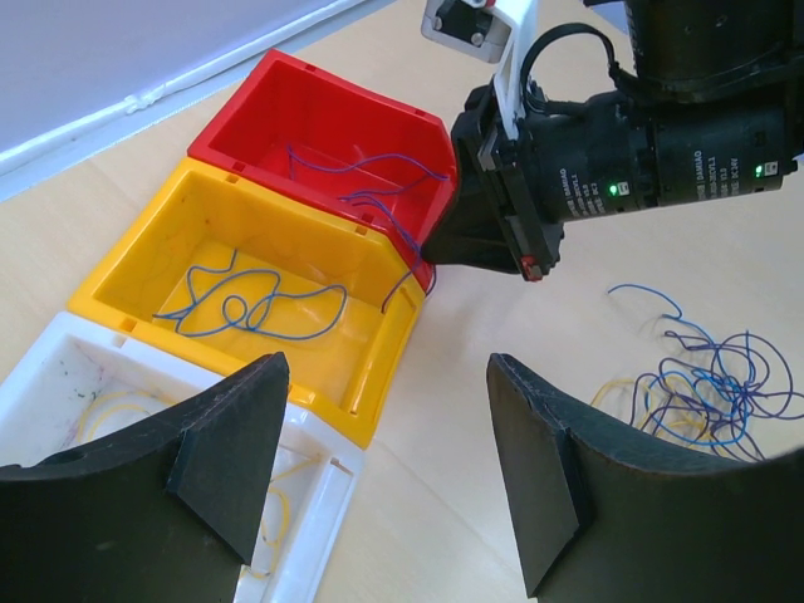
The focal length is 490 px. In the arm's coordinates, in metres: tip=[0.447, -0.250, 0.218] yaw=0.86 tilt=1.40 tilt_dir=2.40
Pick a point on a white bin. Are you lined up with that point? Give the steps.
White bin: at (50, 364)
Spot straight below the gripper: (344, 462)
Gap right in the image ≈ -0.163 m
Gap up in the image ≈ 0.044 m
Image right, in the arm's axes = (cos(yaw), sin(yaw)) = (cos(0.86), sin(0.86)) = (0.652, 0.758)
Image up, in the arm's axes = (-sin(yaw), cos(yaw)) = (-0.758, 0.652)
Move = gap right × image right + gap up × image up = -0.163 × (0.652, 0.758) + 0.044 × (-0.758, 0.652) = (-0.140, -0.095) m
Goal = tip + move = (0.447, -0.250) + (-0.140, -0.095) = (0.307, -0.345) m
Distance to move = √((-0.140)² + (-0.095)²) = 0.169 m
Lined up (within 0.02 m)? 0.169 ≥ 0.02, so no
